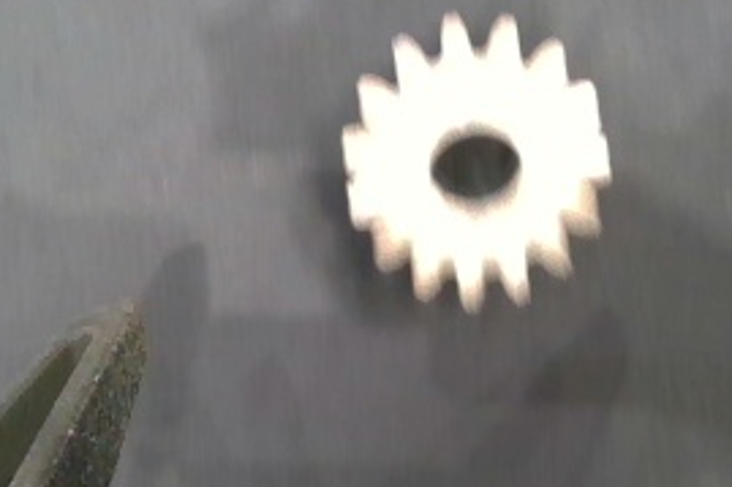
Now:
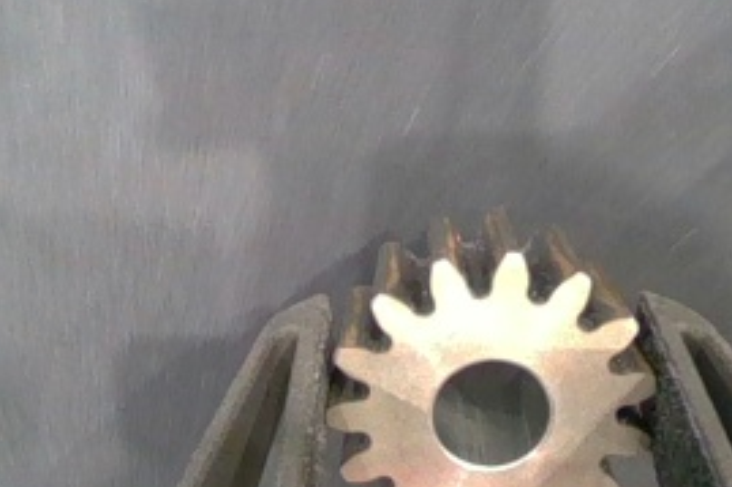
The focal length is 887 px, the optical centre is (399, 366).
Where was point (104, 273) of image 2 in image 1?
[180, 55]
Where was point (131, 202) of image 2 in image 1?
out of view
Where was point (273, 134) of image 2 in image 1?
out of view
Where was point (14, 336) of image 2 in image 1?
[88, 109]
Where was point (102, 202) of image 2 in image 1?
out of view
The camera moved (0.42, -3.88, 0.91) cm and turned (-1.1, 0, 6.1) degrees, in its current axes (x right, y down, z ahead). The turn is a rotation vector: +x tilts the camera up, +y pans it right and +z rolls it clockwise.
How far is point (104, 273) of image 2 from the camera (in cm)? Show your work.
Same point in image 1: (180, 55)
Lens distortion: small
Without the rotation = (180, 55) rotated by (1.1, 0, -6.1) degrees = (146, 61)
Disparity in y = 61 - 273 = -212 px
Pixels from centre = 61 - 366 = -305 px
Depth = (focal length × move down - pixels from centre × move ahead) / disparity = (887 × (-3.88) - (-305) × 0.91) / (-212) = (-3441.56 - (-277.55)) / (-212) = -3164.01 / (-212) = 14.9 cm
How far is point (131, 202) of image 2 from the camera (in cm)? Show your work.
Same point in image 1: out of view, so can't triangulate
Estimated depth ≈ 14.4 cm
